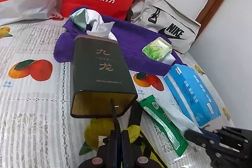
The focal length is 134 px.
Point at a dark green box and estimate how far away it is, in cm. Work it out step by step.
Position in the image: (102, 75)
Endpoints: (70, 76), (131, 76)
Size in the image = 131 - 70 = 61 px
True size: about 7.7 cm
Depth = focal length * true size / size in the image = 134 * 7.7 / 61 = 16.9 cm
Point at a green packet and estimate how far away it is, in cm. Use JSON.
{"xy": [161, 123], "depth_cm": 22.6}
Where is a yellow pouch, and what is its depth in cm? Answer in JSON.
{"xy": [134, 130], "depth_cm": 17.5}
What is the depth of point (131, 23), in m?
0.395
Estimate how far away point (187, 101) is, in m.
0.267
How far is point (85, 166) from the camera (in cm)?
6.7
